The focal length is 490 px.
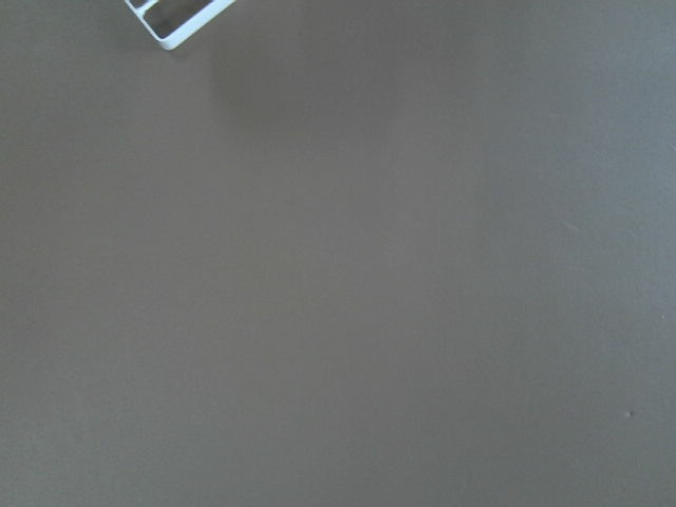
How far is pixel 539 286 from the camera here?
250 mm

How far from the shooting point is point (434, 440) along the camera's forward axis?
0.25 metres

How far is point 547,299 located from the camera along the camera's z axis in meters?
0.25

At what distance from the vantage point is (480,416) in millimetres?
248

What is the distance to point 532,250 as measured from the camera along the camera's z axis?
0.817 feet

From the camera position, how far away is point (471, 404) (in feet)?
0.81

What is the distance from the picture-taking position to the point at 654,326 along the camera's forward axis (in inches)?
10.08
